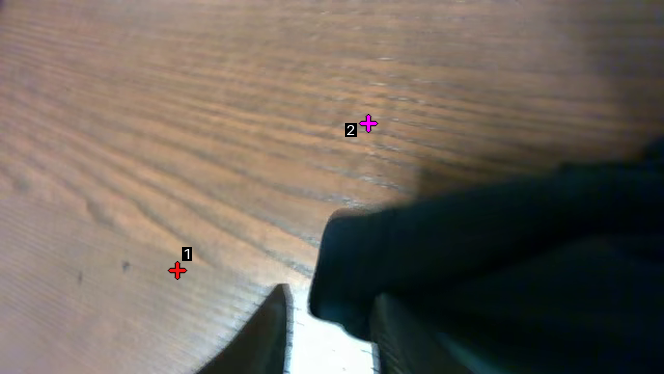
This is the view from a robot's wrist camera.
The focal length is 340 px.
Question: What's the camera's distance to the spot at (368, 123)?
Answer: Maybe 167 mm.

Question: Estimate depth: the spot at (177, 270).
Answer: The camera is 190 mm from the spot at (177, 270).

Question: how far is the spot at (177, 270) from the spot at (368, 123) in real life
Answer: Around 134 mm, point to point.

